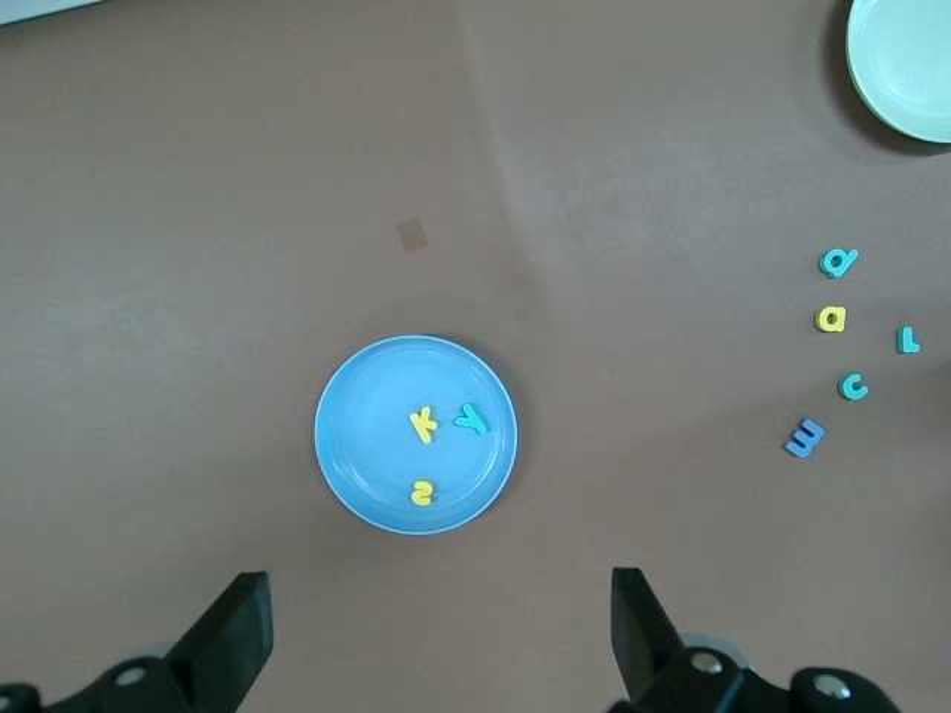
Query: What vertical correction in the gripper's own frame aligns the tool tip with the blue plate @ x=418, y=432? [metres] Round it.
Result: 0.04 m down
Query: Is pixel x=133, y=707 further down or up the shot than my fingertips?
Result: down
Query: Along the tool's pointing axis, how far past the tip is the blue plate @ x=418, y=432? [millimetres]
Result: 412 mm
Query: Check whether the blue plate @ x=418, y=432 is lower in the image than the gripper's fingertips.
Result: no
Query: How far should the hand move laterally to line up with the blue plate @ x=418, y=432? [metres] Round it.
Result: 0.05 m left
